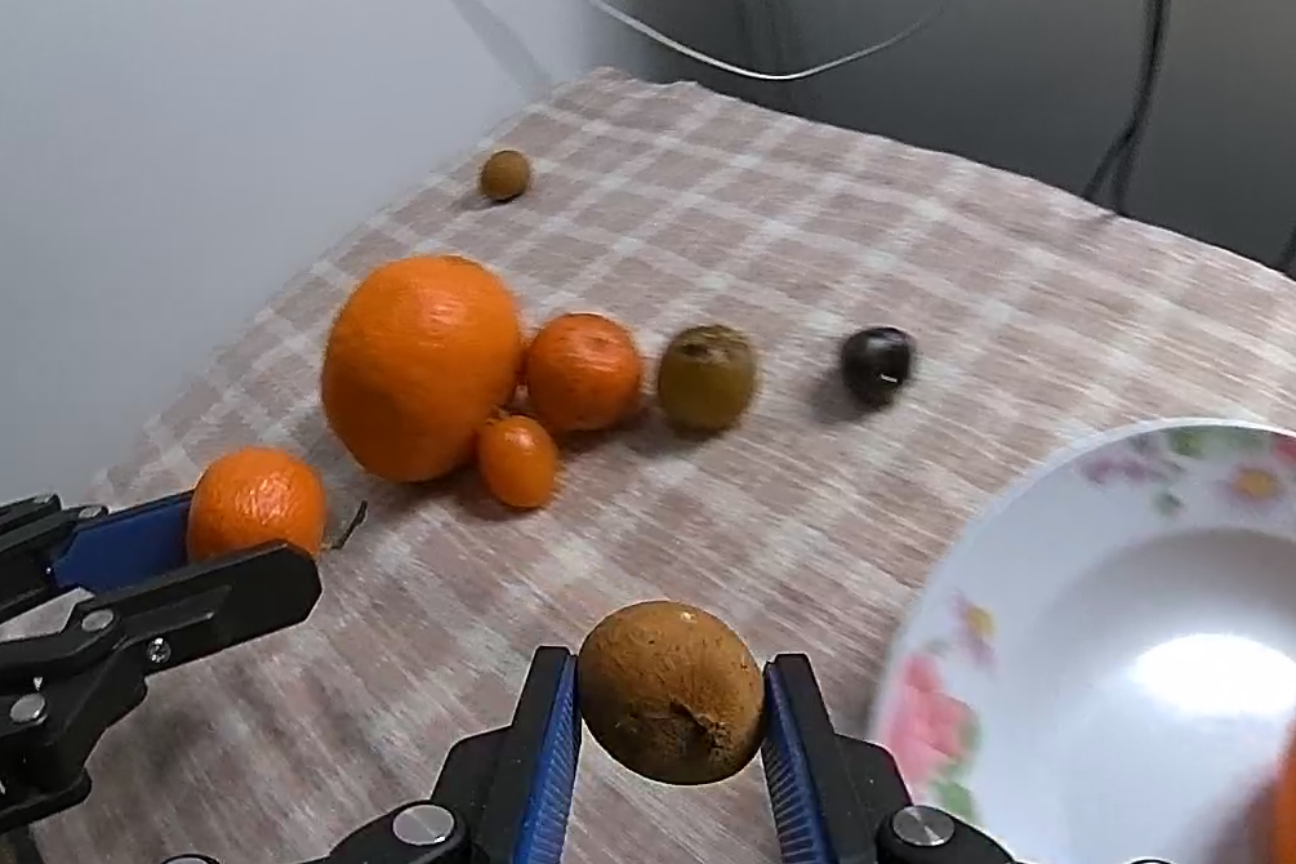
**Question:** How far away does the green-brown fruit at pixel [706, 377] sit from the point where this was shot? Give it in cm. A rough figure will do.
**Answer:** Approximately 24 centimetres.

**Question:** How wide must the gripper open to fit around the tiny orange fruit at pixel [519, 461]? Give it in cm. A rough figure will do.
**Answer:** 3 centimetres, roughly.

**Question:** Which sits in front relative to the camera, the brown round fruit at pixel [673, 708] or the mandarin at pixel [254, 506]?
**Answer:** The closer one is the brown round fruit.

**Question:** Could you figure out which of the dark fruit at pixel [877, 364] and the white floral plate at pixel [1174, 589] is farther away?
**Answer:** It's the dark fruit.

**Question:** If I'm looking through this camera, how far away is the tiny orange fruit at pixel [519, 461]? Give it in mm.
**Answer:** Depth: 239 millimetres.

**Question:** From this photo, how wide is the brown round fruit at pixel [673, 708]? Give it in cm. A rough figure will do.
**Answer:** Something like 3 centimetres.

